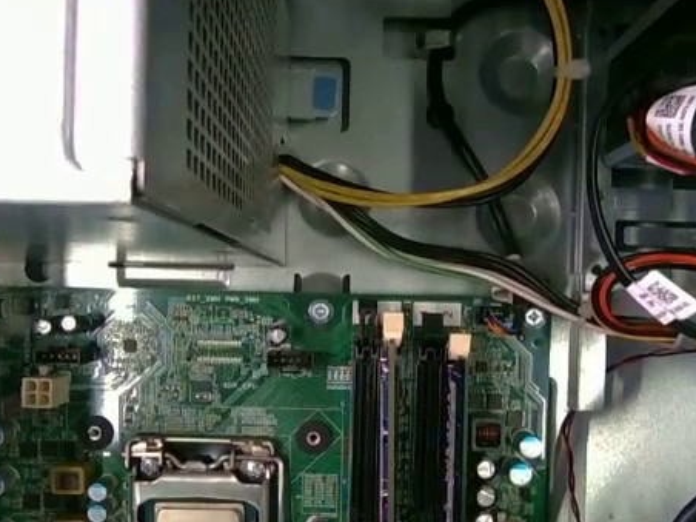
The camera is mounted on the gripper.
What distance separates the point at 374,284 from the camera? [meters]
In camera coordinates, the point at 374,284 has a depth of 0.216 meters.

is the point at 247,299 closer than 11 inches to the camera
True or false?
True

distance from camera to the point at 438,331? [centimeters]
The distance from the camera to the point at 438,331 is 19.9 centimeters.

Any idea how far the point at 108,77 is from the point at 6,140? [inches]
A string stretched from the point at 108,77 to the point at 6,140 would measure 0.5 inches.

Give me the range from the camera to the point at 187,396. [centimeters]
The point at 187,396 appears at a camera distance of 20.5 centimeters.

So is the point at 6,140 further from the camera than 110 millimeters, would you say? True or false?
False

